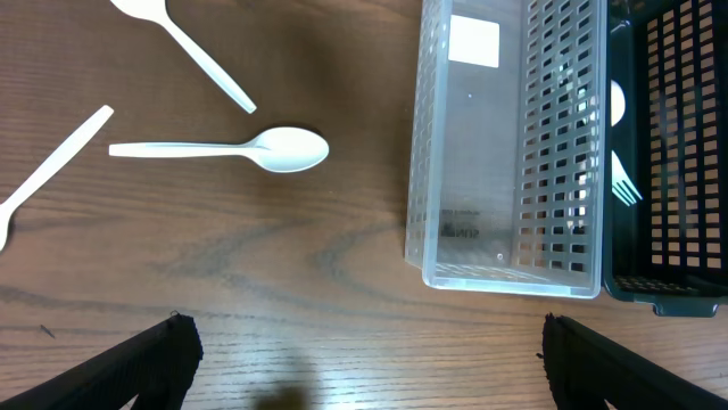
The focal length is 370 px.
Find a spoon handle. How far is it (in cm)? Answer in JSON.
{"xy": [211, 67], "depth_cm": 29.9}
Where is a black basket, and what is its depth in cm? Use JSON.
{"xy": [666, 234], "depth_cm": 33.4}
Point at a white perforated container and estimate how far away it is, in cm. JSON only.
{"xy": [504, 220], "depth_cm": 34.1}
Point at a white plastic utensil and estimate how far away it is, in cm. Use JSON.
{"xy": [82, 136], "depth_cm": 27.8}
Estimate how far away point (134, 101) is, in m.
0.29
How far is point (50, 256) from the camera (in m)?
0.27
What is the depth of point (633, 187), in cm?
36.2
